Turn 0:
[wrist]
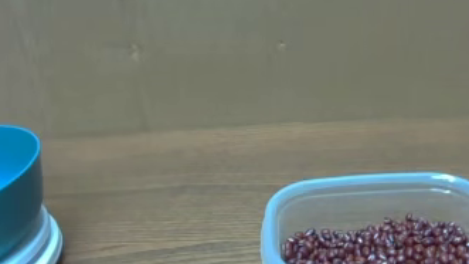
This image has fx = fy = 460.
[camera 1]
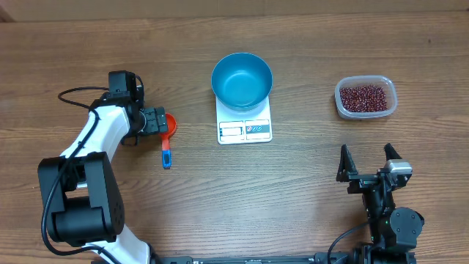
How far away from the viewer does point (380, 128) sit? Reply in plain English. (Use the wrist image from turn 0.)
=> The distance between the camera and point (380, 128) comes out to 592 mm.
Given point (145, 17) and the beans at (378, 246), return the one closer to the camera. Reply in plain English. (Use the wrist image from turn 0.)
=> Of the beans at (378, 246) and point (145, 17), the one nearer the lens is the beans at (378, 246).
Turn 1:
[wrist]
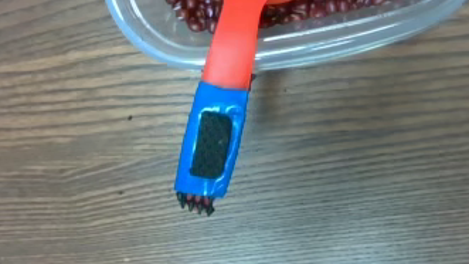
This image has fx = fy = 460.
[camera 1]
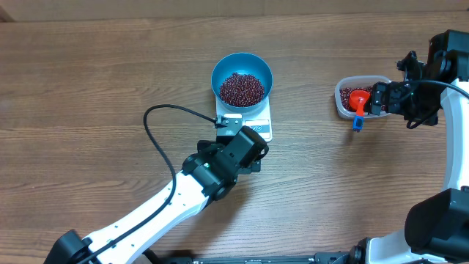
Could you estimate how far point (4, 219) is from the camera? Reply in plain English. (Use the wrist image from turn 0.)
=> From the lens, point (4, 219) is about 335 mm away.
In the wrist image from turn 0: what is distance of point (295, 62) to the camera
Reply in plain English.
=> The distance between the camera and point (295, 62) comes out to 599 mm.
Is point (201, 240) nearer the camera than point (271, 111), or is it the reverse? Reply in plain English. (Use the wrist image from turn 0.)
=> Depth-wise, of point (201, 240) and point (271, 111), the nearer is point (201, 240).
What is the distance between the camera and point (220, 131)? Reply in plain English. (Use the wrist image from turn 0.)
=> Point (220, 131) has a depth from the camera of 632 mm.
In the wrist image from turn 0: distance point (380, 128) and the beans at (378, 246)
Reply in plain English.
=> The segment joining point (380, 128) and the beans at (378, 246) has a length of 302 mm.
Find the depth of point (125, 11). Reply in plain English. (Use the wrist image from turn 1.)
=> The distance between the lens and point (125, 11) is 197 mm.
